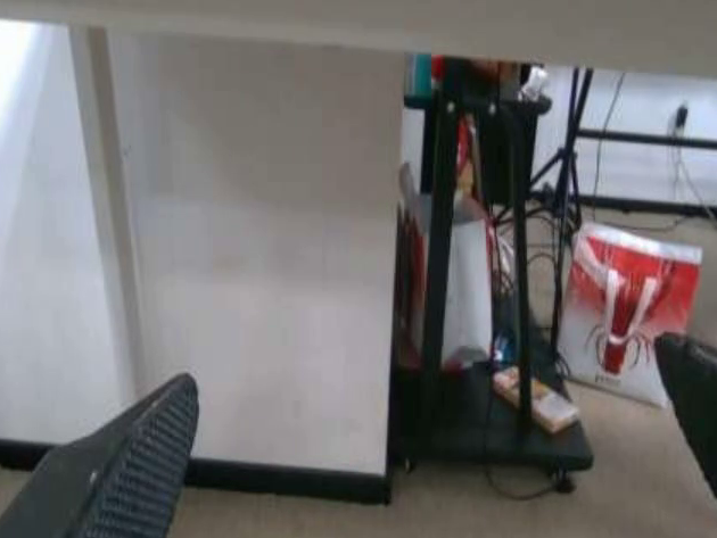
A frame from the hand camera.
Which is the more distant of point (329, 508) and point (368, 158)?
Point (329, 508)
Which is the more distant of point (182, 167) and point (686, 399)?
Point (182, 167)
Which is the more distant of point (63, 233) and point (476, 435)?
Point (476, 435)
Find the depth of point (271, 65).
~86.1 centimetres
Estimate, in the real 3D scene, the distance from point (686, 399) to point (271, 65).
~81.9 centimetres
